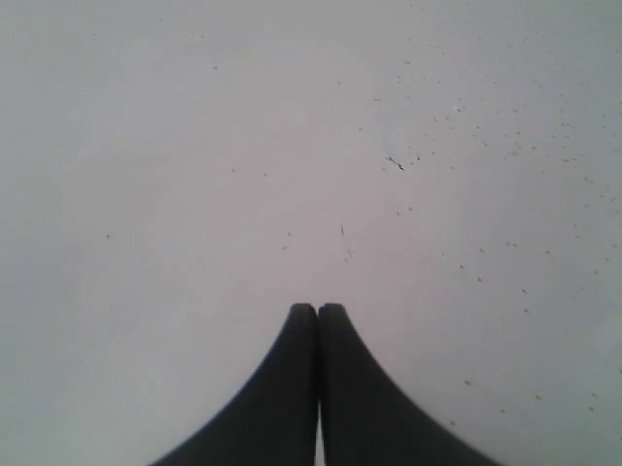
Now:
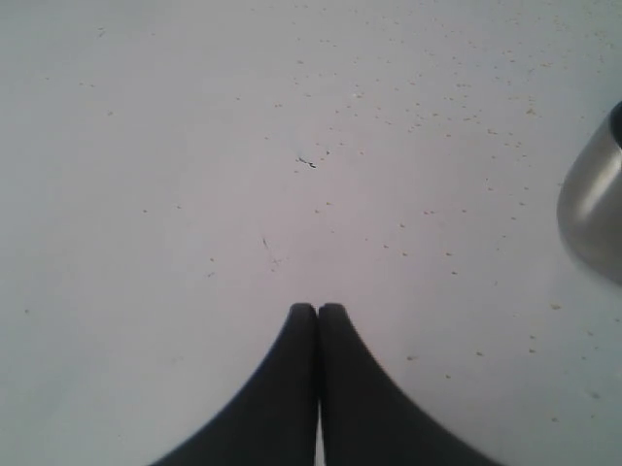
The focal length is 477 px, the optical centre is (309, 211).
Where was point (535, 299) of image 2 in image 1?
[603, 359]
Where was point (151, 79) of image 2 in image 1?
[258, 43]
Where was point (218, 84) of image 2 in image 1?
[321, 65]
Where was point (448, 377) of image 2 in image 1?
[502, 411]
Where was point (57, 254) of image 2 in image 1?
[146, 190]
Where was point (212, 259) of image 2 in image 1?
[289, 233]
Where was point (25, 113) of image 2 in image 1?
[135, 47]
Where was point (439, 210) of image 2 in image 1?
[521, 244]
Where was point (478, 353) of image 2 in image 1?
[537, 397]
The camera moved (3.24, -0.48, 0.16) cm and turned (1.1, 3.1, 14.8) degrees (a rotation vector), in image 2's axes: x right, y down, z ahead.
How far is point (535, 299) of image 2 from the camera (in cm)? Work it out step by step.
Same point in image 1: (603, 359)
Lens distortion: small
Corrected for the turn = (603, 359) rotated by (-1.1, -3.1, -14.8) degrees = (598, 289)
Shift in x = 598 - 535 = 63 px
Pixels from centre = 598 - 309 = 289 px
Depth = (focal length × move right - pixels from centre × move ahead) / shift = (477 × 3.24 - 289 × 0.16) / 63 = (1545.48 - 46.24) / 63 = 1499.24 / 63 = 23.8 cm
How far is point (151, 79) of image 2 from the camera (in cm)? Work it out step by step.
Same point in image 1: (258, 43)
Lens distortion: small
Corrected for the turn = (258, 43) rotated by (-1.1, -3.1, -14.8) degrees = (192, 73)
Shift in x = 192 - 151 = 41 px
Pixels from centre = 192 - 309 = -117 px
Depth = (focal length × move right - pixels from centre × move ahead) / shift = (477 × 3.24 - (-117) × 0.16) / 41 = (1545.48 - (-18.72)) / 41 = 1564.2 / 41 = 38.2 cm
